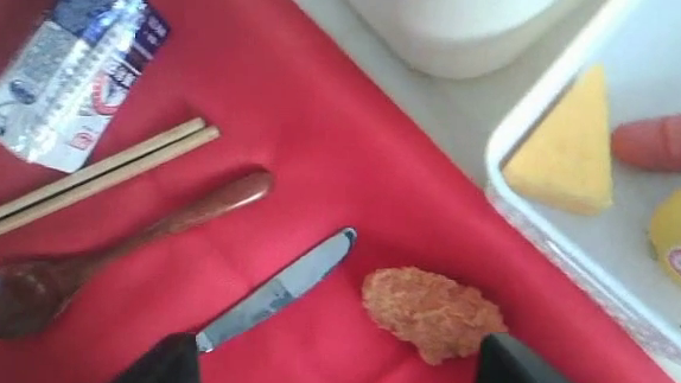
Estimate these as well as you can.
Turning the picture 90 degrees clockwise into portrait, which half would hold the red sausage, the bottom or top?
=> bottom
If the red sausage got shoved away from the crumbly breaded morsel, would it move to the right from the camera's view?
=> yes
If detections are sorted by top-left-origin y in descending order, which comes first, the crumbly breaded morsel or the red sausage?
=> the crumbly breaded morsel
